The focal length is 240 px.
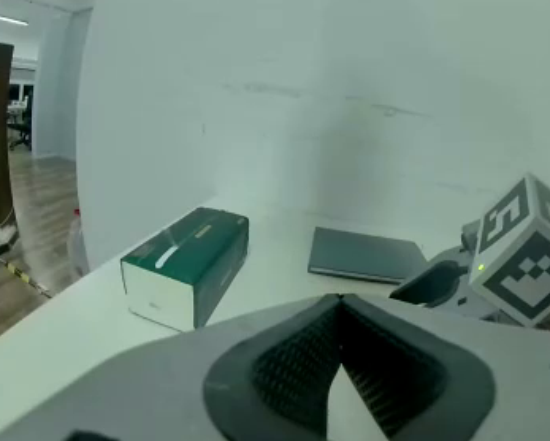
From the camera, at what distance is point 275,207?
61.6 cm

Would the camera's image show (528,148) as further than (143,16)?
No

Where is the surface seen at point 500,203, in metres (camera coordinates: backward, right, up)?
(-0.139, 0.177, 0.006)

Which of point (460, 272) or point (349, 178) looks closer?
point (460, 272)

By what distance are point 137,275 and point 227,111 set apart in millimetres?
465

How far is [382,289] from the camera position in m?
0.34

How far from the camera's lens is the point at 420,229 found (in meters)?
0.54

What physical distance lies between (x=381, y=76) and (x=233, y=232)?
0.46 m

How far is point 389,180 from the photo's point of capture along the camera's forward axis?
0.52 meters

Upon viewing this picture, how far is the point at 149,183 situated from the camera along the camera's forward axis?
0.71 metres

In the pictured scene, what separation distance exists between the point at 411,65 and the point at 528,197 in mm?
480

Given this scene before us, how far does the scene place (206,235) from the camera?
292 mm

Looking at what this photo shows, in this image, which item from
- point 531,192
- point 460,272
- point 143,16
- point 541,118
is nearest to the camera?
point 531,192

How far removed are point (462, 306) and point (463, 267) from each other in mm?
48

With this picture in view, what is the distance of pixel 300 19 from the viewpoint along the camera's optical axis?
442 millimetres

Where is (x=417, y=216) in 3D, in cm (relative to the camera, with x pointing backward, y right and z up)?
(-52.8, 35.0, 0.1)

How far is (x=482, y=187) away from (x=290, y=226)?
49.3 cm

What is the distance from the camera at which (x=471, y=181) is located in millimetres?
460

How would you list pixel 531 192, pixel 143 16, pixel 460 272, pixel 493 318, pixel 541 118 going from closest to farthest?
1. pixel 531 192
2. pixel 493 318
3. pixel 460 272
4. pixel 541 118
5. pixel 143 16

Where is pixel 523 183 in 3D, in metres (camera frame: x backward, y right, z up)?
(-0.115, 0.178, 0.020)

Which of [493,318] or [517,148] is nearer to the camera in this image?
[493,318]

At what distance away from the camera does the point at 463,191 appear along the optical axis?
0.47 meters

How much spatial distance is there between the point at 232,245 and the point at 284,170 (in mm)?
318
